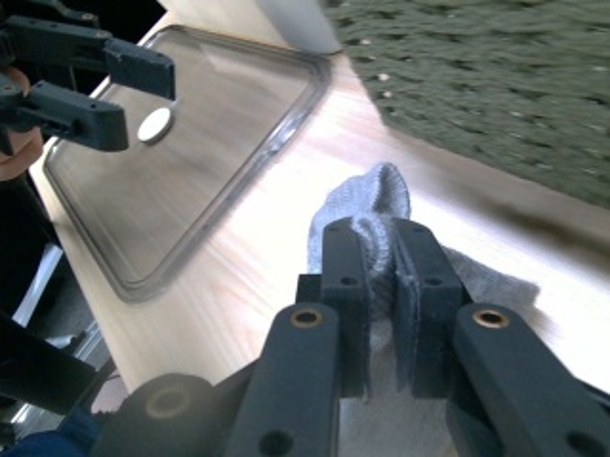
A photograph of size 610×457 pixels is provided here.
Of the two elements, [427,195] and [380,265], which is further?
[427,195]

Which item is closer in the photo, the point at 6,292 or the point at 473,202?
the point at 473,202

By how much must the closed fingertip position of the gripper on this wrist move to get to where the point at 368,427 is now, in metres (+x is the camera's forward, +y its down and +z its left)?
(-0.013, 0.042, 0.002)

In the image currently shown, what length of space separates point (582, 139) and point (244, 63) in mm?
273

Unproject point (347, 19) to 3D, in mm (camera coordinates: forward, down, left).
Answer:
(165, -84, -17)

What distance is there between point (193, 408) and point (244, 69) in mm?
317

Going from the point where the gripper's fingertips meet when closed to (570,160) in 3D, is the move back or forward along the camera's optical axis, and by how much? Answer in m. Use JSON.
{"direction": "forward", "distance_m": 0.025}

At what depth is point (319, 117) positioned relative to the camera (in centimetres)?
25.6

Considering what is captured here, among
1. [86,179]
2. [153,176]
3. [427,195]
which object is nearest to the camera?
[427,195]

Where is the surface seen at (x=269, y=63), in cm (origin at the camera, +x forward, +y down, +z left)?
(31.6, -12.5, 2.6)

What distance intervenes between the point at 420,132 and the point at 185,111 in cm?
22.3

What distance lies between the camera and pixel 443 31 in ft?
0.431

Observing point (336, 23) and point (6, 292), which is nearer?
point (336, 23)

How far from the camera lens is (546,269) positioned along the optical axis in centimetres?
14.5

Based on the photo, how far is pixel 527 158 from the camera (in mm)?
153

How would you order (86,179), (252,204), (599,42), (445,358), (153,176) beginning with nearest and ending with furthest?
1. (445,358)
2. (599,42)
3. (252,204)
4. (153,176)
5. (86,179)

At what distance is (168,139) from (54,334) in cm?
140.0

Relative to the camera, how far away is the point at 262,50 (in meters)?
0.328

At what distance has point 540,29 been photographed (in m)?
0.104

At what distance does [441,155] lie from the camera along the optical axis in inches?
7.64

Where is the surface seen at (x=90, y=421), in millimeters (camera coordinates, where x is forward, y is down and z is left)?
(345, 156, 172)

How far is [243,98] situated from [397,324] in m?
0.262

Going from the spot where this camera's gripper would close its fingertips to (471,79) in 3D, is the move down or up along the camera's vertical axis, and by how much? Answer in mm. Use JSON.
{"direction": "up", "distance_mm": 59}

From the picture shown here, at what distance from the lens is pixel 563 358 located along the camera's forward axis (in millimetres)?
130

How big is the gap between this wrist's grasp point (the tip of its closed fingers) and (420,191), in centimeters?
9.1

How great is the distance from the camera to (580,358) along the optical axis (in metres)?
0.127

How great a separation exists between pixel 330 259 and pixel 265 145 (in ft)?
0.628
